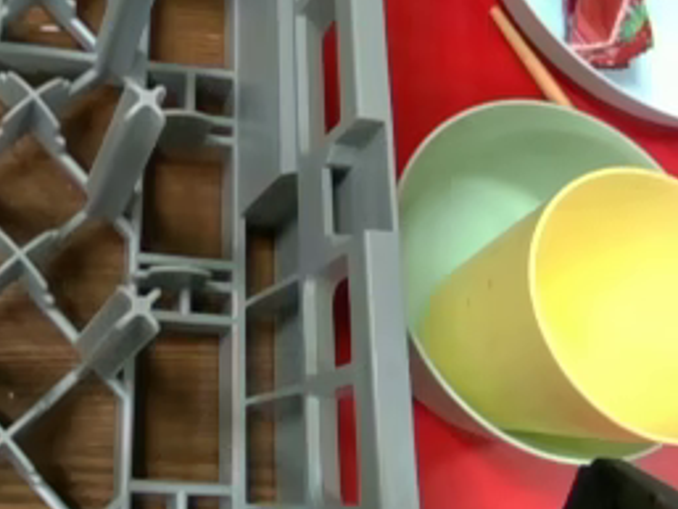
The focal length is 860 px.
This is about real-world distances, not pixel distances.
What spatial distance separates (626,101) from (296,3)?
0.539 ft

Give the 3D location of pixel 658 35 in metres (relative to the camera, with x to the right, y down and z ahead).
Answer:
(0.136, -0.097, 0.405)

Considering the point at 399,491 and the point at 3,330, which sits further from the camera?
the point at 3,330

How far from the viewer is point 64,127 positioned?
0.288m

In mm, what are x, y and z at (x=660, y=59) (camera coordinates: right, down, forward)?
(136, -85, 401)

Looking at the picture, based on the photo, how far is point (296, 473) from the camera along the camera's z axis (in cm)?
23.9

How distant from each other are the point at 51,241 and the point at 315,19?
0.107 metres

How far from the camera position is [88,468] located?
0.262 meters

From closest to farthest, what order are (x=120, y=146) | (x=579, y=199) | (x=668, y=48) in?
(x=120, y=146) < (x=579, y=199) < (x=668, y=48)

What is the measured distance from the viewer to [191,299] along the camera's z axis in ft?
0.908

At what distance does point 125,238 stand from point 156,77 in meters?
0.061

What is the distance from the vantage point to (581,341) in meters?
0.297

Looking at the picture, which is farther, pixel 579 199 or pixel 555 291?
pixel 555 291

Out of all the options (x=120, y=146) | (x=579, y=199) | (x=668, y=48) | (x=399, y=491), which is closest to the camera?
(x=399, y=491)

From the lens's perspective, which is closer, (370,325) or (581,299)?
(370,325)

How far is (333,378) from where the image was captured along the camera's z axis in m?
0.220

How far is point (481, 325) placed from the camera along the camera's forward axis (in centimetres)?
26.5

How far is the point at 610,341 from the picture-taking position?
29.3cm

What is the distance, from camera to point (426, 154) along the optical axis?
0.964 feet

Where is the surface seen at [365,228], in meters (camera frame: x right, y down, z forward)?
(0.006, -0.007, 0.227)

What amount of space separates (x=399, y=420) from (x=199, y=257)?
0.118 meters

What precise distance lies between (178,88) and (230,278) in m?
0.071

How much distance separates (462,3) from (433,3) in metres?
0.014
